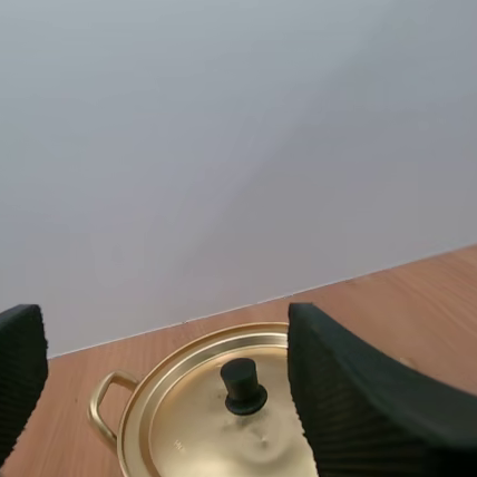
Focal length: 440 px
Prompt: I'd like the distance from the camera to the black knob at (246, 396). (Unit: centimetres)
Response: Somewhere near 26.4 centimetres.

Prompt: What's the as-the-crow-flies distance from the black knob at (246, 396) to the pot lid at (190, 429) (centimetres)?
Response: Looks like 4.1 centimetres.

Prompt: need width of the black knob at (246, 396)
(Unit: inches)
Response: Around 0.8 inches, I'd say.

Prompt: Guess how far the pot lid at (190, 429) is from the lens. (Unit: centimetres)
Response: About 26.5 centimetres from the camera.

